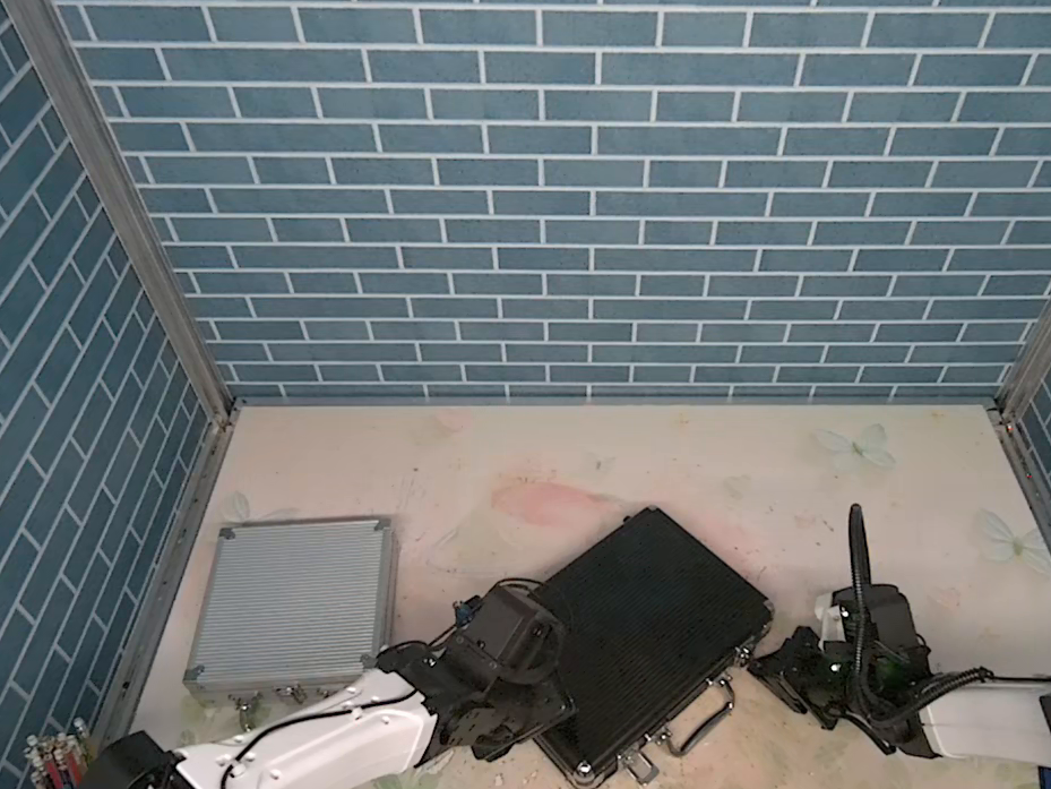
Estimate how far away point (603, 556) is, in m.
0.997
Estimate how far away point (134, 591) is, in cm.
105.2
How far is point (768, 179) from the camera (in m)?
0.999
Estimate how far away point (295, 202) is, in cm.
101.8
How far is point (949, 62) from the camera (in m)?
0.891
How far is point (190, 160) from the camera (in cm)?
97.5
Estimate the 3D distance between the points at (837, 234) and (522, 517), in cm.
54.5
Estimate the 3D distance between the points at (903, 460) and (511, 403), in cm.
58.2
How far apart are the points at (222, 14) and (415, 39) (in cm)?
19.5
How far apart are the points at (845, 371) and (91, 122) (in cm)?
100.8
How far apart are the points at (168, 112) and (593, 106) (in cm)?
47.5
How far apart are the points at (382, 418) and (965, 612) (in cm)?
83.0
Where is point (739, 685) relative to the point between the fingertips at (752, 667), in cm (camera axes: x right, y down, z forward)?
-1.7, 1.8, -1.0
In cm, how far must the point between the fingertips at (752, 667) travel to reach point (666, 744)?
14.4
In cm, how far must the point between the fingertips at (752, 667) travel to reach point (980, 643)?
28.5
